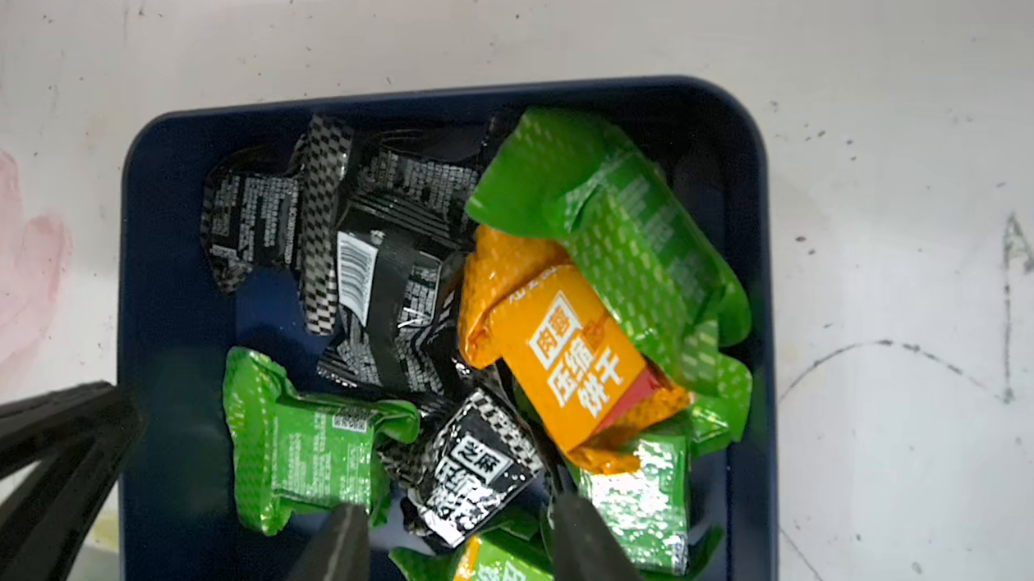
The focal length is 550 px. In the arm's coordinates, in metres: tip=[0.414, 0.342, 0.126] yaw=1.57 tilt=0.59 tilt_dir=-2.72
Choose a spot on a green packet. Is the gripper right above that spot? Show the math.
Green packet: at (306, 464)
Going straight down, the gripper lands at: (526, 411)
Error right in the image ≈ -0.079 m
Error up in the image ≈ -0.024 m
Image right, in the arm's axes = (cos(yaw), sin(yaw)) = (cos(1.57), sin(1.57)) = (0.001, 1.000)
Image up, in the arm's axes = (-sin(yaw), cos(yaw)) = (-1.000, 0.001)
Move = error right × image right + error up × image up = -0.079 × (0.001, 1.000) + (-0.024) × (-1.000, 0.001) = (0.024, -0.079) m
Goal = tip + move = (0.414, 0.342) + (0.024, -0.079) = (0.438, 0.263) m
Distance to move = √(0.024² + (-0.079)²) = 0.083 m
Lined up (within 0.02 m)? 0.083 ≥ 0.02, so no
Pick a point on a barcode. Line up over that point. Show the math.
Barcode: at (356, 253)
Going straight down, the gripper lands at: (526, 411)
Error right in the image ≈ -0.049 m
Error up in the image ≈ 0.046 m
Image right, in the arm's axes = (cos(yaw), sin(yaw)) = (cos(1.57), sin(1.57)) = (0.001, 1.000)
Image up, in the arm's axes = (-sin(yaw), cos(yaw)) = (-1.000, 0.001)
Move = error right × image right + error up × image up = -0.049 × (0.001, 1.000) + 0.046 × (-1.000, 0.001) = (-0.046, -0.049) m
Goal = tip + move = (0.414, 0.342) + (-0.046, -0.049) = (0.368, 0.293) m
Distance to move = √((-0.046)² + (-0.049)²) = 0.067 m
Lined up to begin with (within 0.02 m)? 0.067 ≥ 0.02, so no
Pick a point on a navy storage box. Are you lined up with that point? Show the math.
Navy storage box: at (202, 570)
Going straight down, the gripper lands at: (526, 411)
Error right in the image ≈ -0.122 m
Error up in the image ≈ -0.065 m
Image right, in the arm's axes = (cos(yaw), sin(yaw)) = (cos(1.57), sin(1.57)) = (0.001, 1.000)
Image up, in the arm's axes = (-sin(yaw), cos(yaw)) = (-1.000, 0.001)
Move = error right × image right + error up × image up = -0.122 × (0.001, 1.000) + (-0.065) × (-1.000, 0.001) = (0.065, -0.122) m
Goal = tip + move = (0.414, 0.342) + (0.065, -0.122) = (0.479, 0.220) m
Distance to move = √(0.065² + (-0.122)²) = 0.138 m
Lined up (within 0.02 m)? 0.138 ≥ 0.02, so no
